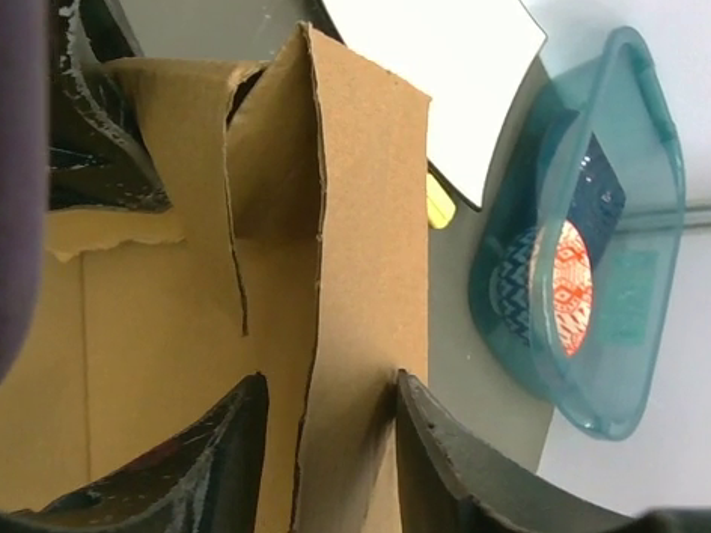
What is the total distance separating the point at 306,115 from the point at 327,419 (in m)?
0.068

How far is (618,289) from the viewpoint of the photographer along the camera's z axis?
2.125 ft

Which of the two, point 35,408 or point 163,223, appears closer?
point 163,223

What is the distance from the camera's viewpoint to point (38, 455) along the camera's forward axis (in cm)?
24.1

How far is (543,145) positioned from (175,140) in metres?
0.466

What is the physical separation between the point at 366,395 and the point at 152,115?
8.4 cm

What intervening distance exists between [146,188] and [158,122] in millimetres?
31

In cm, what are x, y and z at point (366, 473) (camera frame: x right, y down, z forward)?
(0.3, 5.0, 14.0)

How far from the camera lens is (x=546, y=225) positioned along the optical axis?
0.440 metres

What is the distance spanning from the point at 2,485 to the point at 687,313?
2.192 ft

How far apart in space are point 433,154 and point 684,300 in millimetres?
409

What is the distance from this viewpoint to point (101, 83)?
0.417 ft

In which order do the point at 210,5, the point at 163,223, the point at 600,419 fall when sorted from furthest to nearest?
1. the point at 600,419
2. the point at 210,5
3. the point at 163,223

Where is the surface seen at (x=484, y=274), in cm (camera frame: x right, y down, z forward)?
(11.0, 0.8, 50.9)

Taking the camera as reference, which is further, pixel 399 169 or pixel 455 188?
pixel 455 188

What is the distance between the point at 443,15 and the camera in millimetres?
463

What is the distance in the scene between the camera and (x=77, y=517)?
0.205 ft

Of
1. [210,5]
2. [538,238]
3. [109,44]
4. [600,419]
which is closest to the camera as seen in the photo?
[109,44]

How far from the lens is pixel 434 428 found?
0.104 metres

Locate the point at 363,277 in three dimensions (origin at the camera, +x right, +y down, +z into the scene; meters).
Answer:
(0.002, 0.003, 0.137)

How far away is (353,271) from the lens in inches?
5.26

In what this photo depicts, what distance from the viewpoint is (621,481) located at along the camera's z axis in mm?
577

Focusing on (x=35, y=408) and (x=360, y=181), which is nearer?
(x=360, y=181)
